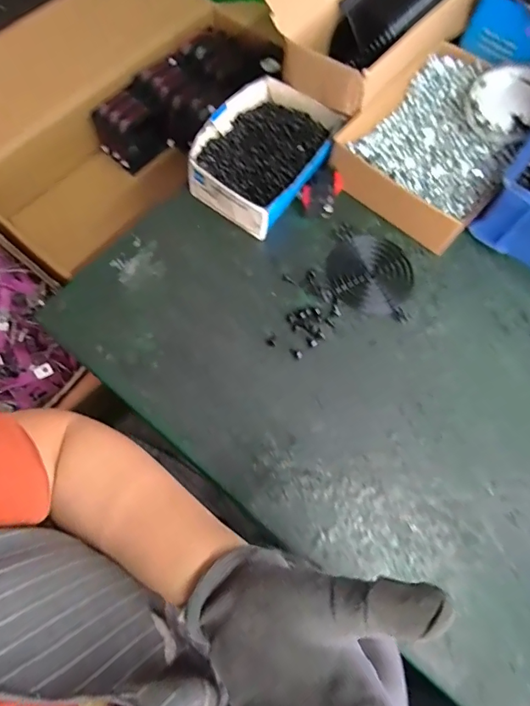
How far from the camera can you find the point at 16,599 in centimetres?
21.9

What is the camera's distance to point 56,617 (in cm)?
23.1

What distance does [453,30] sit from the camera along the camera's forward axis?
1.674 ft

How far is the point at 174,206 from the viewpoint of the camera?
479 millimetres

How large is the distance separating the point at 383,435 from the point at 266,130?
35.7 cm

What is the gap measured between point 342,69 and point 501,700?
569 millimetres

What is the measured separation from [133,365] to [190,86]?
0.565m

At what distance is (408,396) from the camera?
1.408 ft

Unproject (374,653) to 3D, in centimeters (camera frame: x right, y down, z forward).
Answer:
(6.4, 17.6, 26.6)

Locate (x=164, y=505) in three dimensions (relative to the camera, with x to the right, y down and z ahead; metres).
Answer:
(-0.070, 0.106, 0.306)

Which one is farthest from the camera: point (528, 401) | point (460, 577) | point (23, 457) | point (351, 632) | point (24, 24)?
point (24, 24)

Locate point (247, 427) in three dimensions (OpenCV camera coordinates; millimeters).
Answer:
(-16, 68, 405)

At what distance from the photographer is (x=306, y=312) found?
448 mm

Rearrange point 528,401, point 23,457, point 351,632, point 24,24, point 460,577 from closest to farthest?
point 351,632 < point 23,457 < point 460,577 < point 528,401 < point 24,24

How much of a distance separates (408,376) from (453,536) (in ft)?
0.477

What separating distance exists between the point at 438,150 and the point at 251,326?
0.301 m

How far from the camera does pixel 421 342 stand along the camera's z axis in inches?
17.60

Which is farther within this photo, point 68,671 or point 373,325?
point 373,325

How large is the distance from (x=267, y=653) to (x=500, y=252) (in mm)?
447

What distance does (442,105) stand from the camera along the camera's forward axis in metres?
0.518

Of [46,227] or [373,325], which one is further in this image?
[46,227]

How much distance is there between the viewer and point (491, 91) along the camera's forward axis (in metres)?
0.493

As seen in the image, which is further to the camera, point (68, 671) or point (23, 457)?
point (23, 457)
